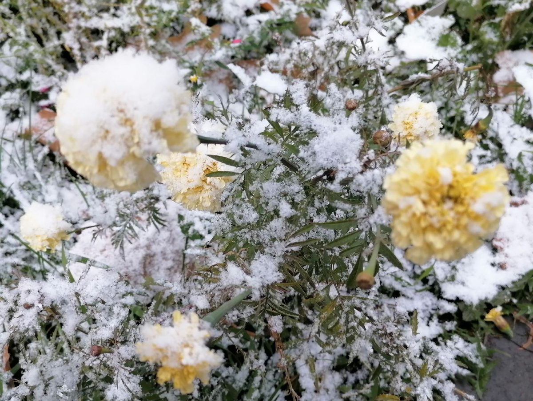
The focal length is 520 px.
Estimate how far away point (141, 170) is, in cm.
26.4
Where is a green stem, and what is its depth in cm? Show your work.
Position in the image: (225, 308)
Endpoints: (207, 321), (251, 289)
Span in pixels = √((251 - 207)² + (321 - 289)²) = 54 px
Real span ≈ 3.2 cm
Distance = focal length · real span / span in pixels = 520 · 3.2 / 54 = 30.8 cm
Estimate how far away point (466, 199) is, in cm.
24.3
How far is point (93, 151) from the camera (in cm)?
25.3
